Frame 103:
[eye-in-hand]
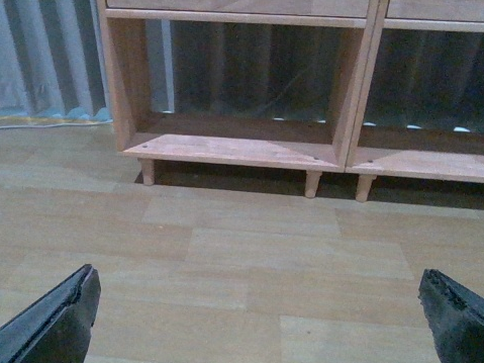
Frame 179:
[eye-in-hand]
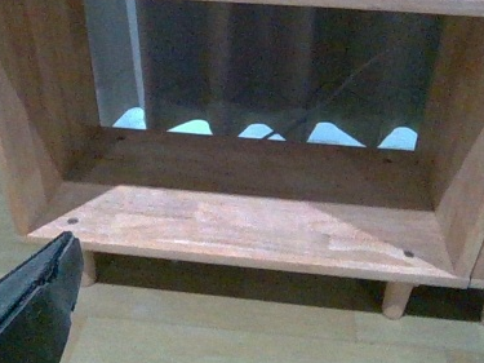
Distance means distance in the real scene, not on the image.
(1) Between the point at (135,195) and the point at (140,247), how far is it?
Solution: 100 mm
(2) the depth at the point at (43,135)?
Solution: 661 mm
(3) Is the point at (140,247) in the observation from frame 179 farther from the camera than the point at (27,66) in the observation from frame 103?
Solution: No
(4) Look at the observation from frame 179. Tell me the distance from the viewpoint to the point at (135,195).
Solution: 746 mm
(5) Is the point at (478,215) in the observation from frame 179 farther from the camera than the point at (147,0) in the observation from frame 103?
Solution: No
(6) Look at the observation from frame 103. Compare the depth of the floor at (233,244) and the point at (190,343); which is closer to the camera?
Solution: The point at (190,343)
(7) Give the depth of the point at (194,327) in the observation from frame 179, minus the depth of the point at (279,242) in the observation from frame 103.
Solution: -212 mm
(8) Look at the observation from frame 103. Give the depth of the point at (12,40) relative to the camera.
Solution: 1268 mm
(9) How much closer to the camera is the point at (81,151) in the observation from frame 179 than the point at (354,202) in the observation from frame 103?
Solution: 335 mm
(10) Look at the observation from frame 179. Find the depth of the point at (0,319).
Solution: 75 mm
